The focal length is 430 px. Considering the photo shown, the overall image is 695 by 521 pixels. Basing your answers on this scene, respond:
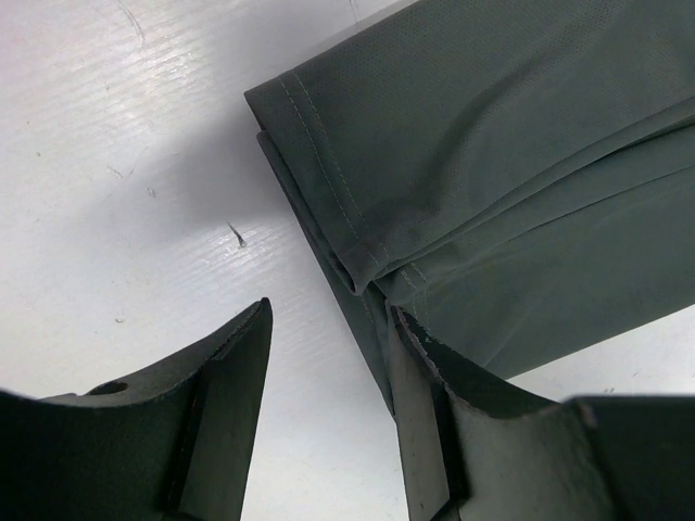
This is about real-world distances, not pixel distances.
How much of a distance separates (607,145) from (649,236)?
2.84 inches

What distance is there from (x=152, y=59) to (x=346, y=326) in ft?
0.50

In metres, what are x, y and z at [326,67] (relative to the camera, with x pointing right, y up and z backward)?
(-0.008, 0.078, -0.169)

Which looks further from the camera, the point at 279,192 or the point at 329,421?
the point at 329,421

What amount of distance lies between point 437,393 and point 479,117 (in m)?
0.15

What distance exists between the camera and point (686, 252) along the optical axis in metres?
0.26

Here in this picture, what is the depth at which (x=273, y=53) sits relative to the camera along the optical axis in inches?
6.54

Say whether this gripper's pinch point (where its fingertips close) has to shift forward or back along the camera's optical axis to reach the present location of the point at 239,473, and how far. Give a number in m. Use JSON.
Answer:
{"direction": "back", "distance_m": 0.040}

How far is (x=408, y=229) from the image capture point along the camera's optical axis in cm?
18.2

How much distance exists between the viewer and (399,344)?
0.12 m

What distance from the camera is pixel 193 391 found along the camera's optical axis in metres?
0.08

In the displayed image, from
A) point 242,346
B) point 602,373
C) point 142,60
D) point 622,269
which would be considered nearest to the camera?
point 242,346

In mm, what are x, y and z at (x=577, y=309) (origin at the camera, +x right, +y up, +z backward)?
(142, -29, -259)

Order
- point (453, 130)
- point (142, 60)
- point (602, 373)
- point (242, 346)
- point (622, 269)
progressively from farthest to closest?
1. point (602, 373)
2. point (622, 269)
3. point (453, 130)
4. point (142, 60)
5. point (242, 346)

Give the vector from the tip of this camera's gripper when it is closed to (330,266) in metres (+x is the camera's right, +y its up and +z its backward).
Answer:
(-0.001, 0.016, -0.056)

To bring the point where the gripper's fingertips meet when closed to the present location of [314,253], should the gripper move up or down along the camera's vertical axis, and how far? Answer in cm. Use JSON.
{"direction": "up", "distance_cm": 2.2}

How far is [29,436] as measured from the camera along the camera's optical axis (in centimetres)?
4.2

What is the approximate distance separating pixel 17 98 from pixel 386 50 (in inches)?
5.51

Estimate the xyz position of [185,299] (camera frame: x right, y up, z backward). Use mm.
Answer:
(-77, -17, -203)

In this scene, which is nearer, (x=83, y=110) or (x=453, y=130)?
(x=83, y=110)

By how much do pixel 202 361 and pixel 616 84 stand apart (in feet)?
0.73

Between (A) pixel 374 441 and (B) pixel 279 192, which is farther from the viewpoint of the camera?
(A) pixel 374 441

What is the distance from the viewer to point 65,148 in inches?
6.48

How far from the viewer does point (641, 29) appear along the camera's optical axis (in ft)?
0.63

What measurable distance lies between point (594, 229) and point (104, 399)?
249 mm

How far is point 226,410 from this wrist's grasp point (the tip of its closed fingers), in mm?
59

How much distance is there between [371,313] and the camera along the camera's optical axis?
22.3 centimetres
